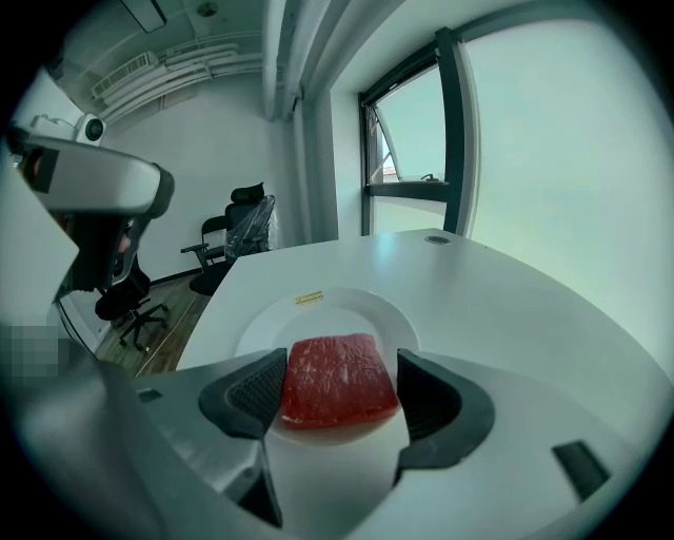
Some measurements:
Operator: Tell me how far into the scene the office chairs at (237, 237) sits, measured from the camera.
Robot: Around 47.8 inches.
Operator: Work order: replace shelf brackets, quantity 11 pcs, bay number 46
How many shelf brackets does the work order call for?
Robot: 11 pcs
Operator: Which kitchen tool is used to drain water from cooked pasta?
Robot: A colander
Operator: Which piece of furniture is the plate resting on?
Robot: The plate is resting on the white table.
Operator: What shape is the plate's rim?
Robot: Round
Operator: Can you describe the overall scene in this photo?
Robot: A gripper with dark fingers is positioned around a red, meat-like block above a white plate on a white table. Behind it is a room with white walls, black office chairs and a wood-look floor. Dark-framed windows are on the right, and pipes run along the ceiling.
